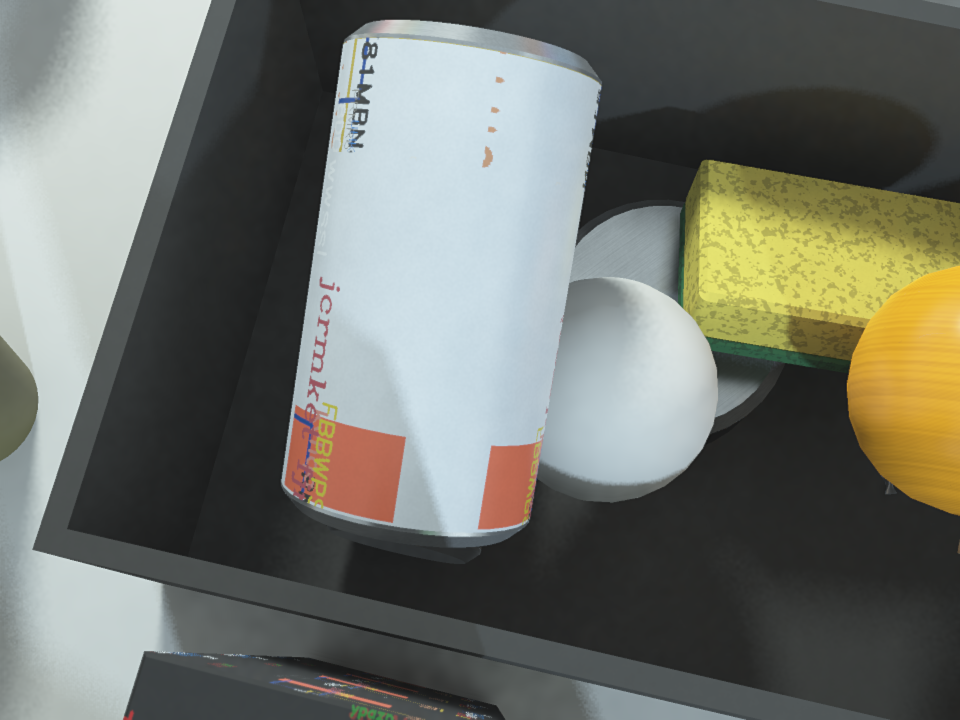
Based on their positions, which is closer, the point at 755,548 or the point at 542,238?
the point at 542,238

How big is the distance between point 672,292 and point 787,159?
73mm

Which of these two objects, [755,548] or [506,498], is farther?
[755,548]

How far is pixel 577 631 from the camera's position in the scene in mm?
384

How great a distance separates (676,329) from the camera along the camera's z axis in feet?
1.032

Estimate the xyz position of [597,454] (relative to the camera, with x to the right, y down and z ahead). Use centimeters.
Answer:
(3.2, 2.6, 30.9)

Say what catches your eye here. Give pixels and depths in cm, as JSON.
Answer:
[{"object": "can", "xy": [438, 282], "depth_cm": 26.0}]

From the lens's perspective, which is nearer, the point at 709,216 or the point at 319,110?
the point at 709,216

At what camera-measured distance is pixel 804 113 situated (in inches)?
14.72

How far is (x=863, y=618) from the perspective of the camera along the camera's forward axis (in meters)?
0.386

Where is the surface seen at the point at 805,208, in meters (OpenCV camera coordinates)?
(0.103, -0.048, 0.356)

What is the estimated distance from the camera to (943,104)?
1.151 ft

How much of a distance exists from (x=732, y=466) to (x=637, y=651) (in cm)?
7.3

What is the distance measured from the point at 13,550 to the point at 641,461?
8.89 inches

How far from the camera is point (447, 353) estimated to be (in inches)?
10.32

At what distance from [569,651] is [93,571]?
0.198 metres

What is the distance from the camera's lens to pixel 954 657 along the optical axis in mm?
383

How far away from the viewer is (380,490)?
0.871 ft
